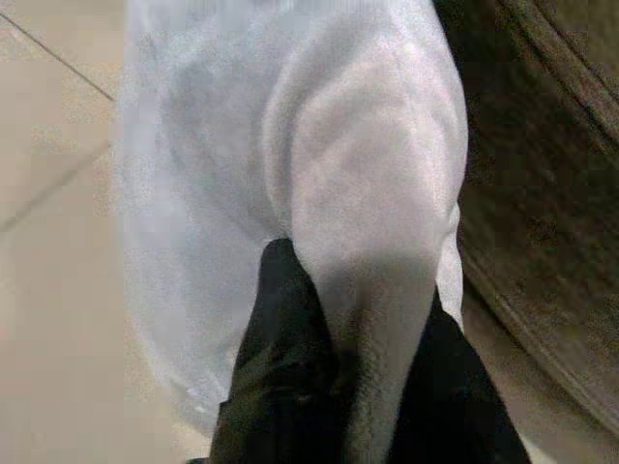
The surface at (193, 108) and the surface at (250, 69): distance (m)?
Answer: approx. 0.025 meters
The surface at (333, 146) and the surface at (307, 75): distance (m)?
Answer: approx. 0.016 meters
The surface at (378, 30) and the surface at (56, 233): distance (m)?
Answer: approx. 0.519 meters
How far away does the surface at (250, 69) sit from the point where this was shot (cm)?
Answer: approx. 8.4 centimeters
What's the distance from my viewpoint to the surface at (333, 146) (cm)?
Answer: approx. 6.8 centimeters
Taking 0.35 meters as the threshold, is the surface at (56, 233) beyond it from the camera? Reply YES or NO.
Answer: YES
